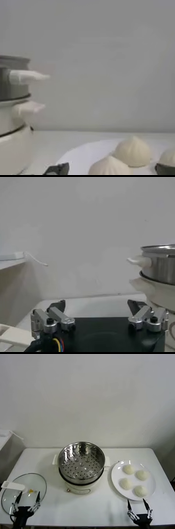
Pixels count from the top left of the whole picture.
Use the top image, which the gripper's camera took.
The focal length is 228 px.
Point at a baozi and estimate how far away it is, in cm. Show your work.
Location: (144, 162)
Edges: (119, 143), (150, 162)
Apparent size = √((150 - 119)² + (162 - 143)²) = 36 px
Real size ≈ 7.3 cm
Distance from the camera = focal length · real size / apparent size = 228 · 7.3 / 36 = 46.2 cm
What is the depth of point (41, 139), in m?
0.619
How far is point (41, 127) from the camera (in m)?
0.714
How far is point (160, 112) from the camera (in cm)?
71.3
